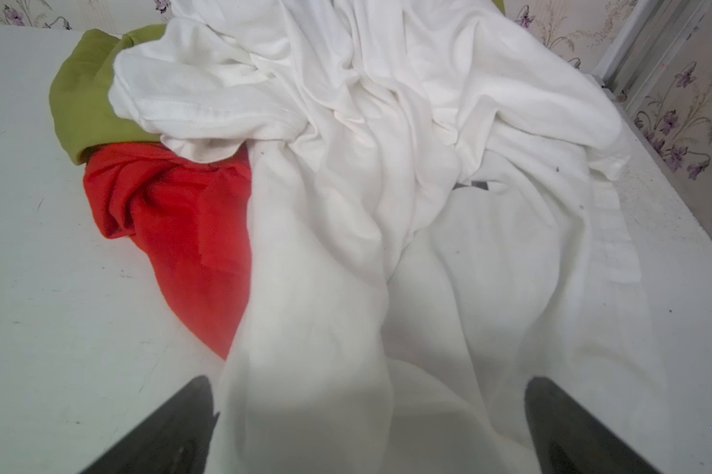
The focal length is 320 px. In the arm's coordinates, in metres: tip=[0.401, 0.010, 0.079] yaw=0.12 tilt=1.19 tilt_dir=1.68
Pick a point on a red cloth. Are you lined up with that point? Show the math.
Red cloth: pixel (174, 203)
Spot straight below the gripper: (357, 436)
Offset right in the image ~ -0.115 m
Offset up in the image ~ 0.111 m
Image right, in the arm's axes = (cos(yaw), sin(yaw)) = (cos(0.12), sin(0.12)) = (0.993, 0.120)
Image up, in the arm's axes = (-sin(yaw), cos(yaw)) = (-0.120, 0.993)
Move = offset right * image right + offset up * image up = -0.115 * (0.993, 0.120) + 0.111 * (-0.120, 0.993) = (-0.128, 0.096) m
Target = tip + move = (0.401, 0.010) + (-0.128, 0.096) = (0.273, 0.106) m
Distance to move = sqrt((-0.128)**2 + 0.096**2) = 0.160 m
Lined up (within 0.02 m)? 0.160 >= 0.02, so no
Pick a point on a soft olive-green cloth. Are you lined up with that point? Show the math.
Soft olive-green cloth: pixel (88, 125)
Spot straight below the gripper: (357, 436)
Offset right in the image ~ -0.170 m
Offset up in the image ~ 0.145 m
Image right, in the arm's axes = (cos(yaw), sin(yaw)) = (cos(0.12), sin(0.12)) = (0.993, 0.120)
Image up, in the arm's axes = (-sin(yaw), cos(yaw)) = (-0.120, 0.993)
Move = offset right * image right + offset up * image up = -0.170 * (0.993, 0.120) + 0.145 * (-0.120, 0.993) = (-0.186, 0.124) m
Target = tip + move = (0.401, 0.010) + (-0.186, 0.124) = (0.215, 0.134) m
Distance to move = sqrt((-0.186)**2 + 0.124**2) = 0.224 m
Lined up (within 0.02 m)? 0.224 >= 0.02, so no
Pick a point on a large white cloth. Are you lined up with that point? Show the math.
Large white cloth: pixel (330, 51)
Spot straight below the gripper: (357, 436)
Offset right in the image ~ -0.020 m
Offset up in the image ~ 0.175 m
Image right, in the arm's axes = (cos(yaw), sin(yaw)) = (cos(0.12), sin(0.12)) = (0.993, 0.120)
Image up, in the arm's axes = (-sin(yaw), cos(yaw)) = (-0.120, 0.993)
Move = offset right * image right + offset up * image up = -0.020 * (0.993, 0.120) + 0.175 * (-0.120, 0.993) = (-0.041, 0.171) m
Target = tip + move = (0.401, 0.010) + (-0.041, 0.171) = (0.360, 0.181) m
Distance to move = sqrt((-0.041)**2 + 0.171**2) = 0.176 m
Lined up (within 0.02 m)? 0.176 >= 0.02, so no
